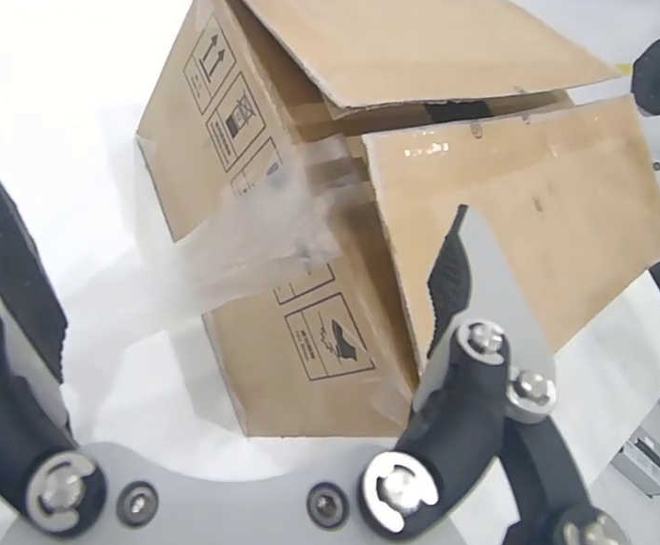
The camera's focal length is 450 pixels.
which is deeper the point at (197, 318) or the point at (401, 190)
Reply in plain English.
I think the point at (197, 318).
which is deeper the point at (555, 321) or the point at (481, 395)
Reply in plain English.
I think the point at (555, 321).
which is deeper the point at (611, 184) or the point at (297, 414)
Reply in plain English.
I think the point at (611, 184).
Please report the distance between the lens and the point at (133, 336). Round it. Reply in plain English.
29 cm from the camera.
Can you estimate how far the point at (555, 321) is from the point at (133, 336)? Round it. Reply in plain English.
Just about 24 cm.
Give the 3D distance separating the point at (197, 318) and the point at (611, 184). Round it. Reply in plain English.
29 cm or so.
